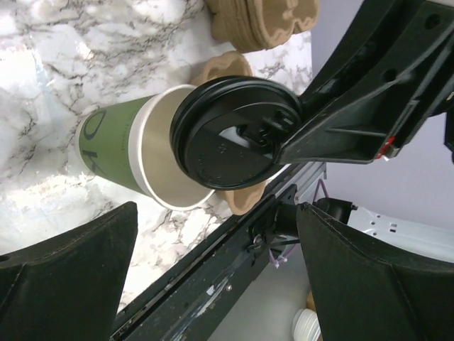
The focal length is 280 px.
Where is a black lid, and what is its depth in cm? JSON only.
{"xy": [230, 126], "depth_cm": 15.8}
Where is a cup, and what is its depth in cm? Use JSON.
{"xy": [122, 138], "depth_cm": 17.7}
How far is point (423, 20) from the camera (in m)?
0.154
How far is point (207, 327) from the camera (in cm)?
42.2
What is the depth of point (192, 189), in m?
0.224
